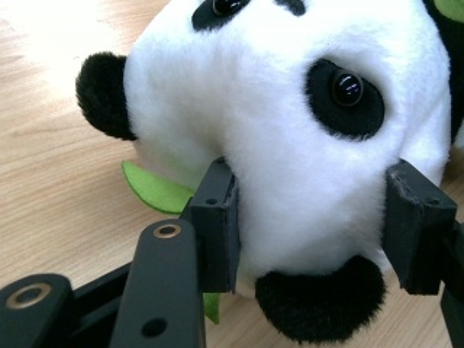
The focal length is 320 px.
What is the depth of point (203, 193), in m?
0.077
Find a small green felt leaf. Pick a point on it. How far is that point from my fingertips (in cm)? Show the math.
Where the fingertips would meet: pixel (303, 179), depth ≈ 11.2 cm
Small green felt leaf: pixel (161, 193), depth ≈ 12.7 cm
Ahead = object depth - fingertip depth = 12.7 - 11.2 = 1.5 cm
Right of the fingertips ≈ -5.6 cm
Down from the fingertips ≈ 0.6 cm
Distance = √(ahead² + right² + down²) = √(1.5² + (-5.6)² + 0.6²) = 5.8 cm
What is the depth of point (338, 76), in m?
0.079
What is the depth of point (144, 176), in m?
0.132
